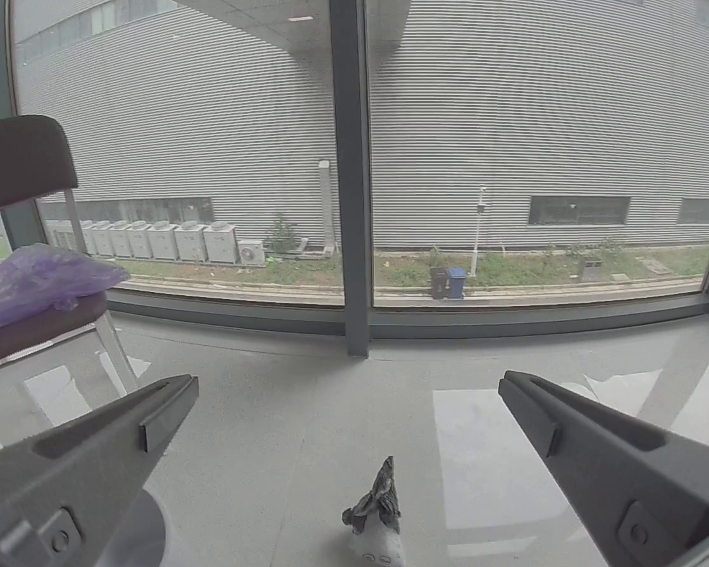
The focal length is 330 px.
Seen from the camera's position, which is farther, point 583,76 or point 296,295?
point 296,295

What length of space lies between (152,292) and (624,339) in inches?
69.26

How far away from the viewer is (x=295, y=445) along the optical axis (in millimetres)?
772

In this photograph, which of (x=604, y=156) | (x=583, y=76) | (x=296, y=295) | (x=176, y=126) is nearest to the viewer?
(x=583, y=76)

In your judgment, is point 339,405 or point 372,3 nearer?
point 372,3

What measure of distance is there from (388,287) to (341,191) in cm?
40.4

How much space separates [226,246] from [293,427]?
0.616 metres

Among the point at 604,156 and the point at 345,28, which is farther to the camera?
the point at 604,156

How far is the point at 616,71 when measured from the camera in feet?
2.052

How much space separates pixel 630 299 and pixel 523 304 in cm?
43.2

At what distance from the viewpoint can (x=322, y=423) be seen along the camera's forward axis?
826 mm

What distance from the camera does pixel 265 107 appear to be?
81.8 centimetres

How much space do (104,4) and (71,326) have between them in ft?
3.461

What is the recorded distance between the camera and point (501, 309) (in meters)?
1.067

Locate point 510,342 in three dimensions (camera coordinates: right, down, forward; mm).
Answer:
(500, 202, 1024)

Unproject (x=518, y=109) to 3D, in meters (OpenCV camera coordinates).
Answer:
(0.440, -0.437, 0.731)

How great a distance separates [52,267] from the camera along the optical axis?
1.780ft

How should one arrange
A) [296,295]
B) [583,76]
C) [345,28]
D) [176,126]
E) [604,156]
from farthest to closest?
[296,295]
[176,126]
[604,156]
[583,76]
[345,28]

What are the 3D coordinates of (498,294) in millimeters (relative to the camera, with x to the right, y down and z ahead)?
(464, 45, 1033)

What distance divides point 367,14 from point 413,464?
3.430 feet

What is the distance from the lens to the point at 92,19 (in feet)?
2.252

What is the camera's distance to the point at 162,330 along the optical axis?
1.119 m

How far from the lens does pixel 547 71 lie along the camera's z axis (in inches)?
26.11
